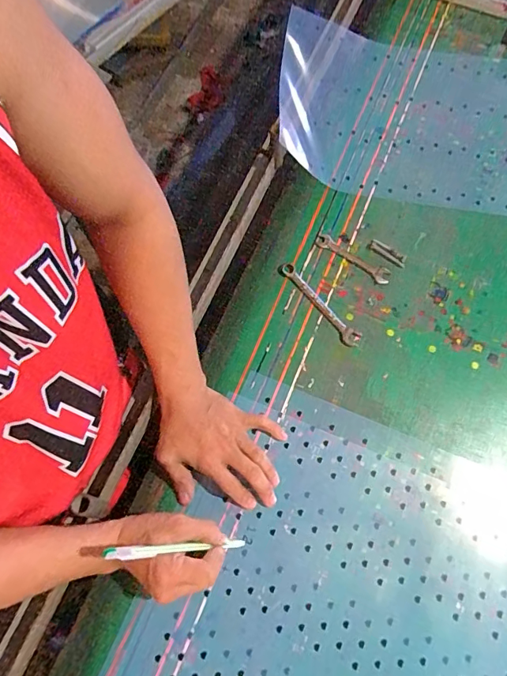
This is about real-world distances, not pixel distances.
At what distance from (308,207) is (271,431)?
326 millimetres

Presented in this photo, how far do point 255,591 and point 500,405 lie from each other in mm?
370

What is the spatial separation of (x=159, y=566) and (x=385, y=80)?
779mm

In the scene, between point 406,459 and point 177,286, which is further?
point 406,459

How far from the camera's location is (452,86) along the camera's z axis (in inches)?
29.36

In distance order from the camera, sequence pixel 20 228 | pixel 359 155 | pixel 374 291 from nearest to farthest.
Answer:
pixel 20 228 < pixel 374 291 < pixel 359 155

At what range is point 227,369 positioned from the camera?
593 millimetres

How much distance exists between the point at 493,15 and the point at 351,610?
37.71 inches

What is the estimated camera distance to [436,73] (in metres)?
0.750

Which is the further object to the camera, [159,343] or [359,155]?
[359,155]

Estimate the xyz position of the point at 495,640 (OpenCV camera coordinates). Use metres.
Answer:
(0.258, 0.323, 0.484)

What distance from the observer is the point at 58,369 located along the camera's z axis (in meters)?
0.360

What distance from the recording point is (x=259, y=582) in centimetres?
50.1

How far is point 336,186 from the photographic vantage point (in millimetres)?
671

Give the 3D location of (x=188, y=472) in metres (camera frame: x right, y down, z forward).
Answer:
(-0.076, 0.156, 0.526)

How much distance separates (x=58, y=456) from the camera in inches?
15.93

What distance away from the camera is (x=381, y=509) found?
0.529m

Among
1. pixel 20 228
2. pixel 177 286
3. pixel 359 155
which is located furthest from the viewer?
pixel 359 155

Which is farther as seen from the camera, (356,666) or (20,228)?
(356,666)

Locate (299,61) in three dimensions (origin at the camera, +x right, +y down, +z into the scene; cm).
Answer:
(7.0, -42.0, 68.8)

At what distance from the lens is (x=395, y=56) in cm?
75.4

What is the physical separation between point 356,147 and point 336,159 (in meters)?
0.042

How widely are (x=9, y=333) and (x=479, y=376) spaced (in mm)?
536
